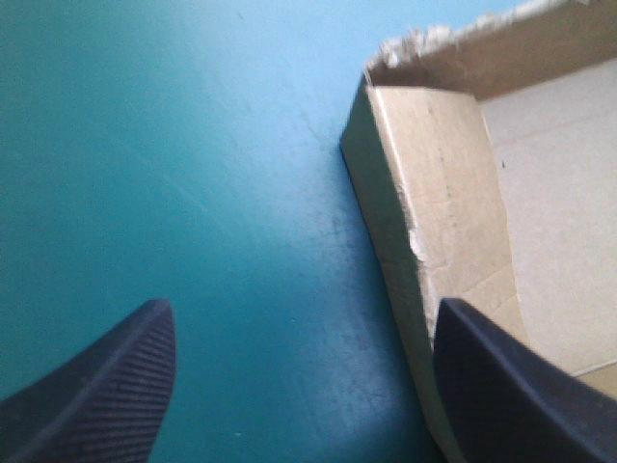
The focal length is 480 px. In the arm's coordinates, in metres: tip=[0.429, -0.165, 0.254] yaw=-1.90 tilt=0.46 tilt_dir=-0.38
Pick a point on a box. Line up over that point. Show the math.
Box: pixel (478, 144)
Spot straight below the gripper: (300, 286)
Gap right in the picture ≈ 0.104 m
Gap up in the picture ≈ 0.081 m
Picture right, in the arm's axes = (cos(yaw), sin(yaw)) = (cos(-1.90), sin(-1.90)) = (-0.323, -0.946)
Picture up, in the arm's axes = (-sin(yaw), cos(yaw)) = (0.946, -0.323)
Move = gap right × picture right + gap up × picture up = 0.104 × (-0.323, -0.946) + 0.081 × (0.946, -0.323) = (0.043, -0.125) m
New position = tip + move = (0.429, -0.165) + (0.043, -0.125) = (0.472, -0.290) m
Distance to move = √(0.043² + (-0.125)²) = 0.132 m
Lined up before moving (within 0.02 m)? 0.132 ≥ 0.02, so no
